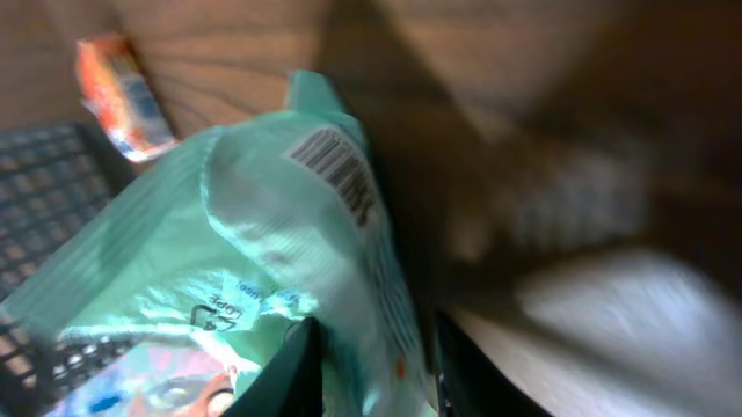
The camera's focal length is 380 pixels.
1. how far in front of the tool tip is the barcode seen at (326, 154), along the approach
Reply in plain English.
Around 9 millimetres forward.
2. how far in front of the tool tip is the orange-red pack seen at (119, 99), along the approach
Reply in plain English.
Around 160 millimetres forward.
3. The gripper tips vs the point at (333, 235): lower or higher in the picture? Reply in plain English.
In the picture, the gripper tips appear lower than the point at (333, 235).
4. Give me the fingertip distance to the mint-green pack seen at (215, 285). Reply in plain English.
The mint-green pack seen at (215, 285) is 40 millimetres away.
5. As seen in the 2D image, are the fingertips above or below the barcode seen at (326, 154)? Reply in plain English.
In the 2D image, the fingertips are below the barcode seen at (326, 154).
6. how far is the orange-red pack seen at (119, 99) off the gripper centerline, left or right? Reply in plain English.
151 millimetres to the left, approximately.
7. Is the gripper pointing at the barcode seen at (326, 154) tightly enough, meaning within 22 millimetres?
no
